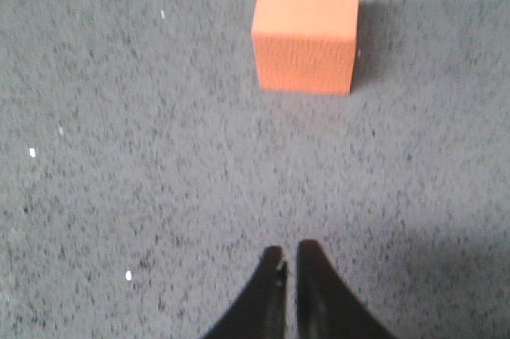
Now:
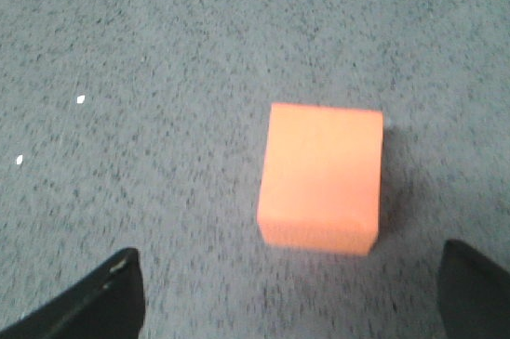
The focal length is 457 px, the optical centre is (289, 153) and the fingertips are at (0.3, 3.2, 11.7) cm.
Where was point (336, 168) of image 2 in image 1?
out of view
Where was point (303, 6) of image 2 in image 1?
out of view
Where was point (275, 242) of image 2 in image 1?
[268, 86]
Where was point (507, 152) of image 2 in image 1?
[476, 18]
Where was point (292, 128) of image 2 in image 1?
out of view
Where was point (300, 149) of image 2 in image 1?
out of view
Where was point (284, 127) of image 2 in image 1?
out of view
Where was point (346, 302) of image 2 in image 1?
[331, 130]
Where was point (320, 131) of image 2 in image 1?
out of view
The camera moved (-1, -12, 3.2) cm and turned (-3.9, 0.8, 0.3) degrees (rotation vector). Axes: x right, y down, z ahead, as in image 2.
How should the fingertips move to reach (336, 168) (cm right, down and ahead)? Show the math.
Match in image 1: out of view, so can't triangulate
Estimated depth ~ 22.9 cm
Right of the camera = (x - centre x) * depth / focal length = (336 - 289) * 22.9 / 457 = 2.4 cm
Down from the camera = (y - centre y) * depth / focal length = (168 - 153) * 22.9 / 457 = 0.8 cm
Offset = (right, down, depth) - fingertips = (2.4, 0.8, 22.9) - (0.3, 3.2, 11.7) = (2.1, -2.4, 11.2) cm
If I closed now, would that point be between the fingertips? no
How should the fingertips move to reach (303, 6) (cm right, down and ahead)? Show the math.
Match in image 1: out of view, so can't triangulate
Estimated depth ~ 34.4 cm
Right of the camera = (x - centre x) * depth / focal length = (303 - 289) * 34.4 / 457 = 1.1 cm
Down from the camera = (y - centre y) * depth / focal length = (6 - 153) * 34.4 / 457 = -11.1 cm
Offset = (right, down, depth) - fingertips = (1.1, -11.1, 34.4) - (0.3, 3.2, 11.7) = (0.8, -14.3, 22.7) cm
If I closed now, would that point be between the fingertips? no
